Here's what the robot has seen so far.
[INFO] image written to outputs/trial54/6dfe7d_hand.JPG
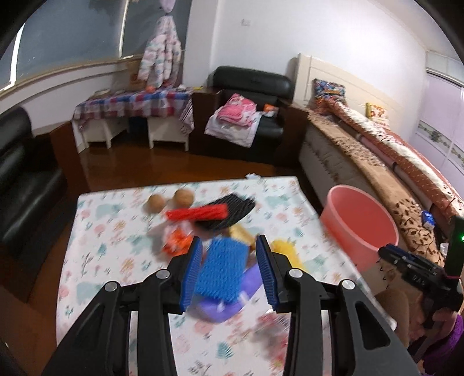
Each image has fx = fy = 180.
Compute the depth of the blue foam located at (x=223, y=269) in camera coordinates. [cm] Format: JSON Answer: {"value_cm": 20.9}
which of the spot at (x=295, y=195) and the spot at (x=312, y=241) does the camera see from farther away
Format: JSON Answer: {"value": "spot at (x=295, y=195)"}
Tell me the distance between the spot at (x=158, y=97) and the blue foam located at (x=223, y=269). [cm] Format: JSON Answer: {"value_cm": 143.4}
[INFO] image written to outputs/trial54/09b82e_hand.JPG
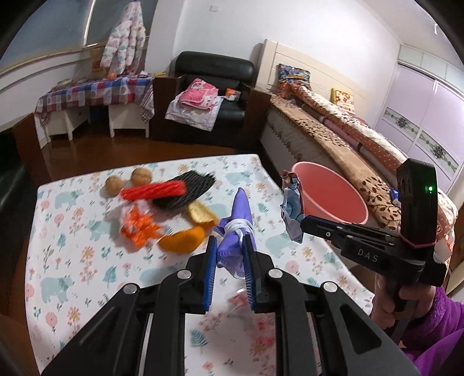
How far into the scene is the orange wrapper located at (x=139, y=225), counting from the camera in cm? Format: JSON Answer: {"value_cm": 19.6}
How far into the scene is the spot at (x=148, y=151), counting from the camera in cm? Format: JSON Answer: {"value_cm": 124.5}
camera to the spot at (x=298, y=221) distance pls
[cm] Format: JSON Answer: {"value_cm": 20.3}
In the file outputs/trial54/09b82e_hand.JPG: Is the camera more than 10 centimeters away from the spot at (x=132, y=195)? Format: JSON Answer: {"value": true}
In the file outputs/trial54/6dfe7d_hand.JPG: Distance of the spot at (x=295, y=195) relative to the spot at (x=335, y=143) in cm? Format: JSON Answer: {"value_cm": 72.9}
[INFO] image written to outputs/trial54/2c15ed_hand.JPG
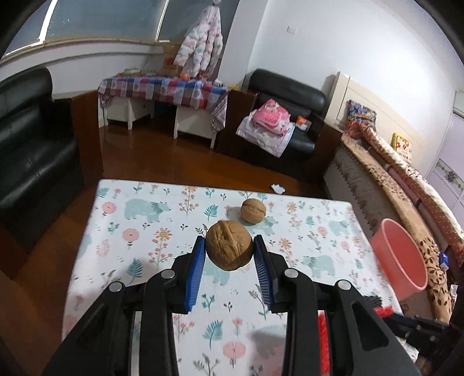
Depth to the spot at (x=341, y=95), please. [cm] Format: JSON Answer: {"value_cm": 136.8}
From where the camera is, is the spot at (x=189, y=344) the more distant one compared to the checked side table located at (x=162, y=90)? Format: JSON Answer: {"value": false}
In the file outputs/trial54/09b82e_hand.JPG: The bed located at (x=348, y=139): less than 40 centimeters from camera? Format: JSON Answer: {"value": false}
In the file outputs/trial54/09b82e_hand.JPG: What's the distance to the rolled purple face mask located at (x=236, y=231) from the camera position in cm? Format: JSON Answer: {"value_cm": 13.4}
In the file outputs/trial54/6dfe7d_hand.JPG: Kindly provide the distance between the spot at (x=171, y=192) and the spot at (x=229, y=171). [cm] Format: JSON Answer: {"value_cm": 102.5}
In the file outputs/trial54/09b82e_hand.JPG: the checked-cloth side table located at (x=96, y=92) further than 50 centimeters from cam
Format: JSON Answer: {"value": true}
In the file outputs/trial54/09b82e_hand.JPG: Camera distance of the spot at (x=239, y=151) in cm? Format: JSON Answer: {"value_cm": 147.2}
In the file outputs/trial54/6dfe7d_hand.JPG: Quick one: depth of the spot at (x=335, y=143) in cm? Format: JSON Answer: {"value_cm": 88.0}
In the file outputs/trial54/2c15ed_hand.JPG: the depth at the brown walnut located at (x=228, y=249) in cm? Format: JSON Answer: {"value_cm": 10.9}
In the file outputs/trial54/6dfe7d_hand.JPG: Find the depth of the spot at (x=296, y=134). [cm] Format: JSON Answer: {"value_cm": 129.9}
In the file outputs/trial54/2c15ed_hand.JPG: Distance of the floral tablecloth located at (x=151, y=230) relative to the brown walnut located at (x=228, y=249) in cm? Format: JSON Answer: {"value_cm": 14.5}
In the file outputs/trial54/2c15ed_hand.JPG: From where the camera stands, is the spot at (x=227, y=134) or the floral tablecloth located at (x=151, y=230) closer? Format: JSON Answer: {"value": "floral tablecloth located at (x=151, y=230)"}
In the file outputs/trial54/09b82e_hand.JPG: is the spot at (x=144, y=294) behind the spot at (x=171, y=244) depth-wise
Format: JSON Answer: {"value": false}
